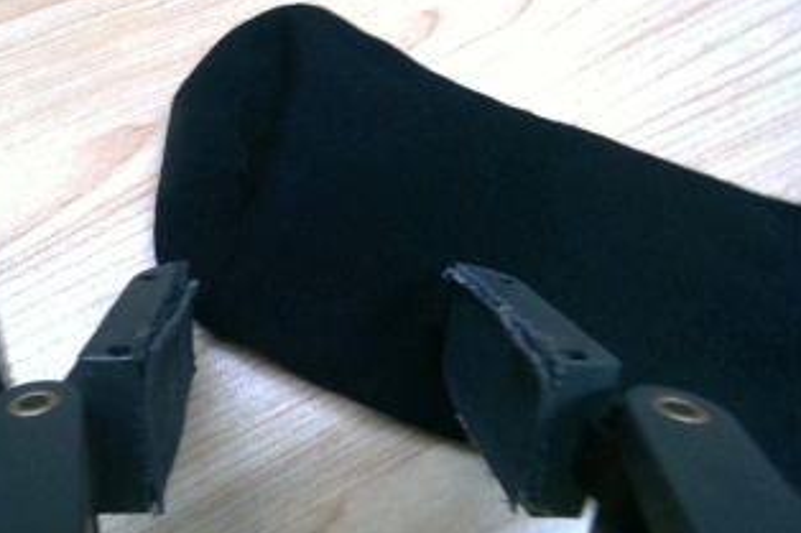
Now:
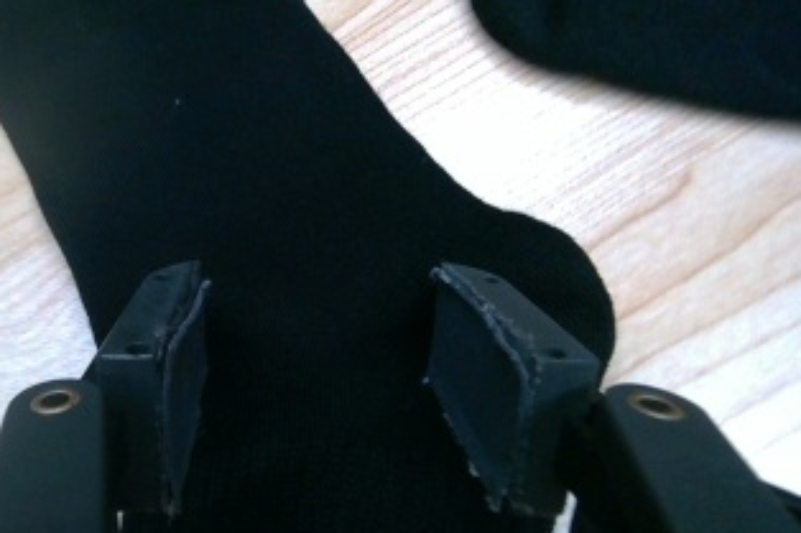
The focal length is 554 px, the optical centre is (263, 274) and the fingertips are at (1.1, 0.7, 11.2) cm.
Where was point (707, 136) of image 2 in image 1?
[376, 452]
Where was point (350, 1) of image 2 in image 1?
[27, 214]
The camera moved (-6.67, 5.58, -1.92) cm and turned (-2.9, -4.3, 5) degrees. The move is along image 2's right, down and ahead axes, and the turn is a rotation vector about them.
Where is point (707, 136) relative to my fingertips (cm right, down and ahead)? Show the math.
In image 1: (376, 452)
Lens distortion: small
With the camera's turn undone = (376, 452) rotated by (2.9, 4.3, -5) degrees = (432, 412)
Parallax in y = 412 − 136 = 276 px
Pixels from centre = 412 − 274 = 138 px
Depth = (focal length × move down − pixels from centre × move ahead) ÷ parallax = (554 × 5.58 − 138 × (-1.92)) ÷ 276 = (3091.32 − (-264.96)) ÷ 276 = 3356.28 ÷ 276 = 12.2 cm
Right of the camera = (x − centre x) × depth ÷ focal length = (707 − 263) × 12.2 ÷ 554 = 9.8 cm
Down from the camera = (y − centre y) × depth ÷ focal length = (136 − 274) × 12.2 ÷ 554 = -3.0 cm
From the fingertips = (right, down, depth) − fingertips = (9.8, -3.0, 12.2) − (1.1, 0.7, 11.2) = (8.7, -3.7, 1.0) cm
Would the fingertips close on that exact spot? no
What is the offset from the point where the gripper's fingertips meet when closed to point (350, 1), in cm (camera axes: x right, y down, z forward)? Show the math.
In image 1: (27, 214)
Lens distortion: small
With the camera's turn undone = (27, 214) rotated by (2.9, 4.3, -5) degrees = (68, 206)
Parallax in x = 68 − 350 = -282 px
Pixels from centre = 68 − 263 = -195 px
Depth = (focal length × move right − pixels from centre × move ahead) ÷ parallax = (554 × (-6.67) − (-195) × (-1.92)) ÷ (-282) = (-3695.18 − 374.4) ÷ (-282) = -4069.58 ÷ (-282) = 14.4 cm
Right of the camera = (x − centre x) × depth ÷ focal length = (350 − 263) × 14.4 ÷ 554 = 2.3 cm
Down from the camera = (y − centre y) × depth ÷ focal length = (1 − 274) × 14.4 ÷ 554 = -7.1 cm
From the fingertips = (right, down, depth) − fingertips = (2.3, -7.1, 14.4) − (1.1, 0.7, 11.2) = (1.2, -7.8, 3.2) cm
Would the fingertips close on that exact spot? no
